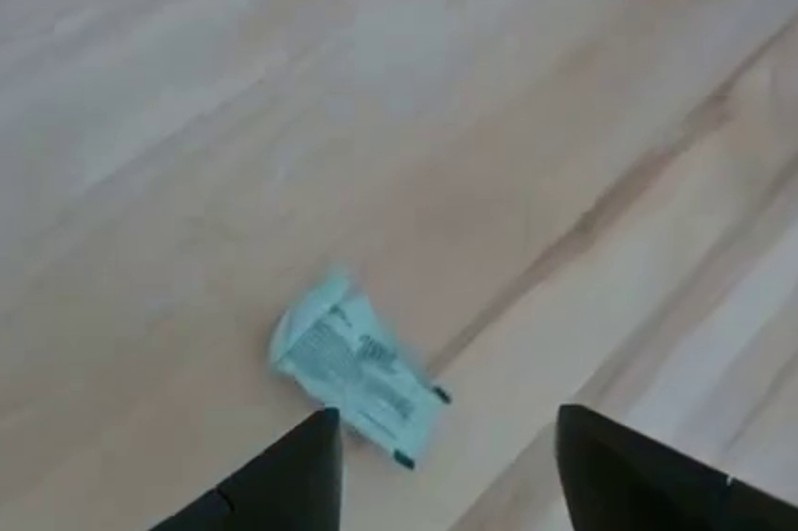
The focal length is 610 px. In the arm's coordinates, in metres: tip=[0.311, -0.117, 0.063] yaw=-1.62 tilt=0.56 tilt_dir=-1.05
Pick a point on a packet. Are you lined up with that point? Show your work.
Packet: pixel (355, 366)
Going straight down, the gripper lands at: (310, 375)
Gap right in the image ≈ 0.014 m
Gap up in the image ≈ 0.002 m
Image right, in the arm's axes = (cos(yaw), sin(yaw)) = (cos(-1.62), sin(-1.62)) = (-0.049, -0.999)
Image up, in the arm's axes = (-sin(yaw), cos(yaw)) = (0.999, -0.049)
Move = gap right × image right + gap up × image up = 0.014 × (-0.049, -0.999) + 0.002 × (0.999, -0.049) = (0.001, -0.014) m
Goal = tip + move = (0.311, -0.117) + (0.001, -0.014) = (0.312, -0.131) m
Distance to move = √(0.001² + (-0.014)²) = 0.014 m
Lined up (within 0.02 m)? 0.014 < 0.02, so yes
